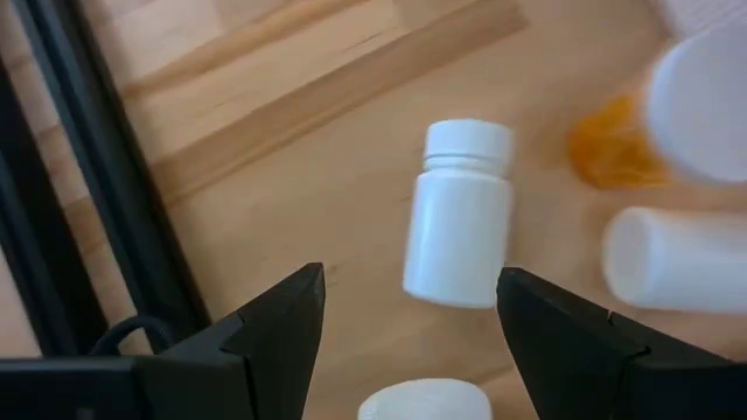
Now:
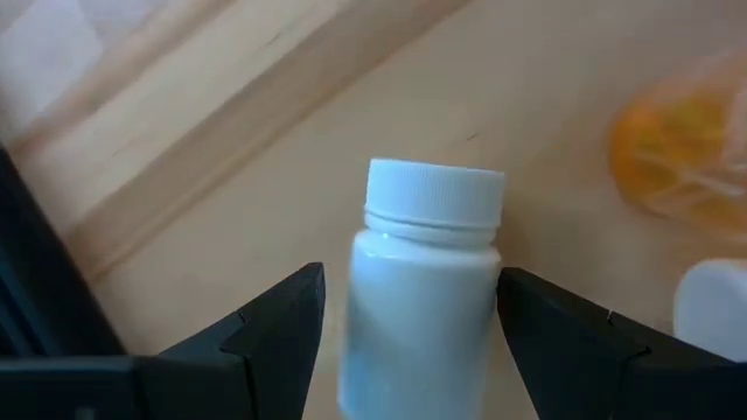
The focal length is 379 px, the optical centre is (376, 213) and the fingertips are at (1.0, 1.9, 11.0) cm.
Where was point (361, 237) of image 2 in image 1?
[422, 174]
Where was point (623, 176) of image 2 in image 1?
[576, 156]
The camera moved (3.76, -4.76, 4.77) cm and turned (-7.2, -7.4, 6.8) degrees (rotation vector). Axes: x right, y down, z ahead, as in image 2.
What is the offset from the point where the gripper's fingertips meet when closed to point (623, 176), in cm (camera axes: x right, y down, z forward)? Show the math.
Match in image 1: (576, 156)
Lens distortion: small
Without the rotation = (576, 156) rotated by (7.2, 7.4, -6.8) degrees = (639, 70)
Shift in y = 70 - 176 = -106 px
Pixels from centre = 70 - 213 = -143 px
Depth = (focal length * move down - pixels from centre * move ahead) / shift = (379 * (-4.76) - (-143) * 4.77) / (-106) = (-1804.04 - (-682.11)) / (-106) = -1121.93 / (-106) = 10.6 cm
Right of the camera = (x - centre x) * depth / focal length = (623 - 376) * 10.6 / 379 = 6.9 cm
Down from the camera = (y - centre y) * depth / focal length = (176 - 213) * 10.6 / 379 = -1.0 cm
From the fingertips = (right, down, depth) - fingertips = (6.9, -1.0, 10.6) - (1.0, 1.9, 11.0) = (5.9, -2.9, -0.4) cm
Between the fingers? no
